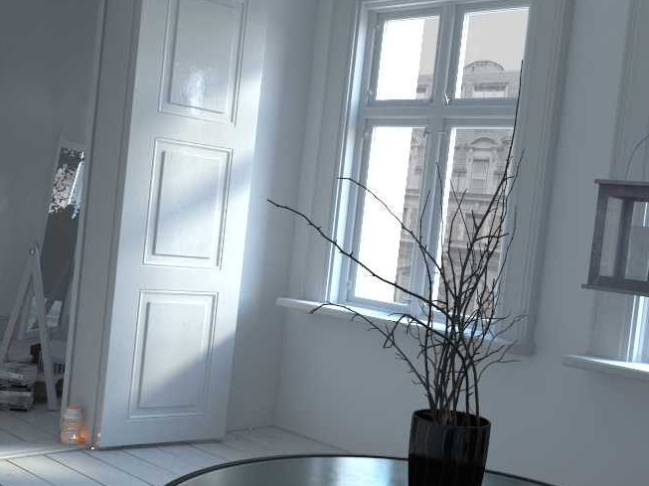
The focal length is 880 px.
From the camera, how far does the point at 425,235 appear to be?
435 centimetres

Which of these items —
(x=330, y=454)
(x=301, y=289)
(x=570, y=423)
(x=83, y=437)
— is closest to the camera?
(x=330, y=454)

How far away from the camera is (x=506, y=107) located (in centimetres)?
406

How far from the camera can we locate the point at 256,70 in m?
4.47

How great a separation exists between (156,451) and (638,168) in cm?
255

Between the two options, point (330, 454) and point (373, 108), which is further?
point (373, 108)

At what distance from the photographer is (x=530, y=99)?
3.87 meters

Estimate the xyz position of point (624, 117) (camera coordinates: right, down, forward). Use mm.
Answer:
(1223, -511, 3548)

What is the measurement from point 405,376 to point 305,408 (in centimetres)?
74

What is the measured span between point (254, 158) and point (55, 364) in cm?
162

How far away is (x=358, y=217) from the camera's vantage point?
15.5 feet

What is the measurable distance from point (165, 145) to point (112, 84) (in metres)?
0.38

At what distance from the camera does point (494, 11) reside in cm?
420

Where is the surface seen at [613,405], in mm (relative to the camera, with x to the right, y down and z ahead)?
(1194, 669, 3566)

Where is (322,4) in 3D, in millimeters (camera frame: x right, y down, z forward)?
(-8, -1318, 4920)

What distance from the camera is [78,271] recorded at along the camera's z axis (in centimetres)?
436

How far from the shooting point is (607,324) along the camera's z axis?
3.54 meters

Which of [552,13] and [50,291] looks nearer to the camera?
[552,13]

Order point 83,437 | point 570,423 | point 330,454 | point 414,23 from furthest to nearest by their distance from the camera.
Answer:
point 414,23
point 83,437
point 570,423
point 330,454

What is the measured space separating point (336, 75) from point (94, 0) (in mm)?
3342

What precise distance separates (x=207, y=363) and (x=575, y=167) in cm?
203

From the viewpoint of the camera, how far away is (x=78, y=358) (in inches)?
170

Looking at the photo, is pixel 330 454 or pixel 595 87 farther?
pixel 595 87
